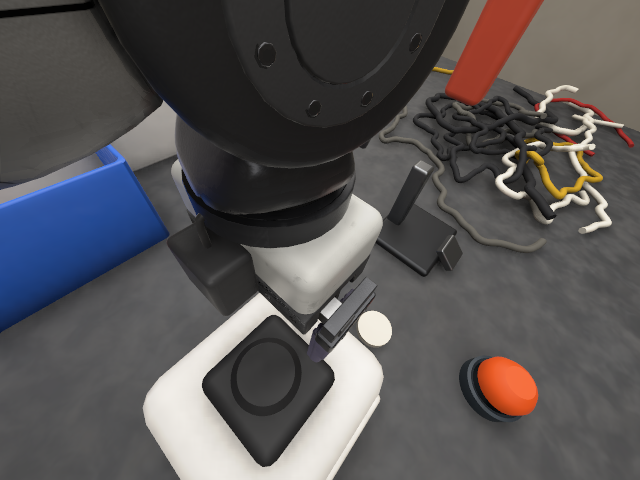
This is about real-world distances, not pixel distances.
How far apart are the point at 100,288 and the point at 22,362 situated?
118 mm

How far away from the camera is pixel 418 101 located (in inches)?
37.97

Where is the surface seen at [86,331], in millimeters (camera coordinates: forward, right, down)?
(362, -341, 134)

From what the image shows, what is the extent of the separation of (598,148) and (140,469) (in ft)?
4.905

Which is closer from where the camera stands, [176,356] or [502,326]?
[176,356]

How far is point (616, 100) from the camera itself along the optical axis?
5.688ft

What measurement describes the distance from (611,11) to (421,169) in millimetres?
2386

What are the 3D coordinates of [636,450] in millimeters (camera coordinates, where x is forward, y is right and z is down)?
(354, 452, 301)

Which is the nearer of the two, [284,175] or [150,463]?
[284,175]

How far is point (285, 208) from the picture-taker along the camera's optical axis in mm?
86

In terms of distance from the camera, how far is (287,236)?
8.7 centimetres

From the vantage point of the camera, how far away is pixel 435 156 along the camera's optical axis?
0.718 m

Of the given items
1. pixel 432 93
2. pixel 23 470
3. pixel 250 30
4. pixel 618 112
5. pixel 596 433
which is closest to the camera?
pixel 250 30

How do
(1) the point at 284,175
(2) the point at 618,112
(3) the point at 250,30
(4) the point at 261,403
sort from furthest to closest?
(2) the point at 618,112, (4) the point at 261,403, (1) the point at 284,175, (3) the point at 250,30

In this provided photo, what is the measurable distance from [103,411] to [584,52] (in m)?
2.934

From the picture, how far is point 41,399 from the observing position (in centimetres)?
31.2

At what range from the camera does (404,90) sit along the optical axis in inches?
2.46

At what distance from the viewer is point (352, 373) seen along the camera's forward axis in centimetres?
25.2

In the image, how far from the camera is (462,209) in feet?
2.030

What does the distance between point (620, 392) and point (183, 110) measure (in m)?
0.676

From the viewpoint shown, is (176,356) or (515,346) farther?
(515,346)

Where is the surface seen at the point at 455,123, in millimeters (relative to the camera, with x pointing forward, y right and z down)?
(891, 486, -418)

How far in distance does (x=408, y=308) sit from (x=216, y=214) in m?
0.429
